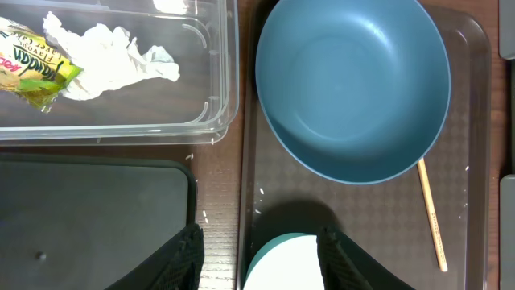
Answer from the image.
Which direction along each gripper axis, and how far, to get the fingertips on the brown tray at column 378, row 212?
13.8 cm to the right; 12.9 cm down; 16.6 cm forward
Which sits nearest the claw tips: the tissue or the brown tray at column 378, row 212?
the tissue
